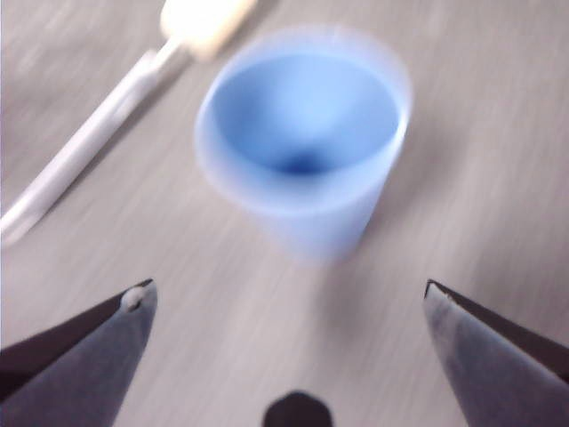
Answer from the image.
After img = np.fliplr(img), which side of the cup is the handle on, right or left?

Right.

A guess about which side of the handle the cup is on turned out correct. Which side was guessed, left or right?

Right.

